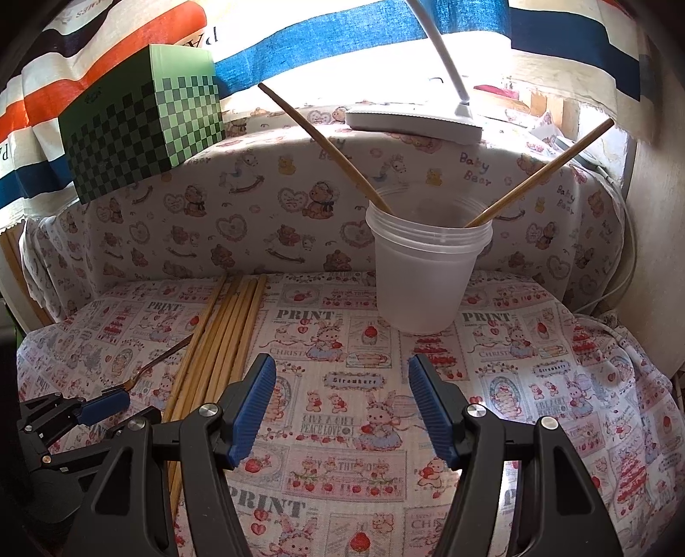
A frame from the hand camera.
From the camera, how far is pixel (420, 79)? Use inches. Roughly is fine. about 10 in
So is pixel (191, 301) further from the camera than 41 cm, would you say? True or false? false
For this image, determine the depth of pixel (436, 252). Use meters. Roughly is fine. about 0.16 m
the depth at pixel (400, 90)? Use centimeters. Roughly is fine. about 26 cm
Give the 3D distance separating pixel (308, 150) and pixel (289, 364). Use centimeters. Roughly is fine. about 18 cm
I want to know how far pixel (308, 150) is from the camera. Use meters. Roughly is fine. about 0.21 m
